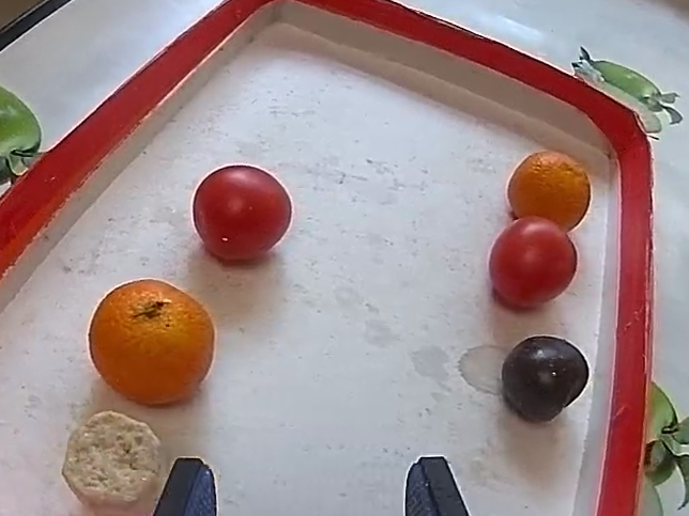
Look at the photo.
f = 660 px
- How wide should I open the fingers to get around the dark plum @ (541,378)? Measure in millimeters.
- 29 millimeters
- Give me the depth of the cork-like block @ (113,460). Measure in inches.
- 6 inches
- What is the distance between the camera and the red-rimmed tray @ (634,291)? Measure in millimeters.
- 227 millimeters
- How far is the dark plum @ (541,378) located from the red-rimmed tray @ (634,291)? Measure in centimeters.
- 7 centimeters
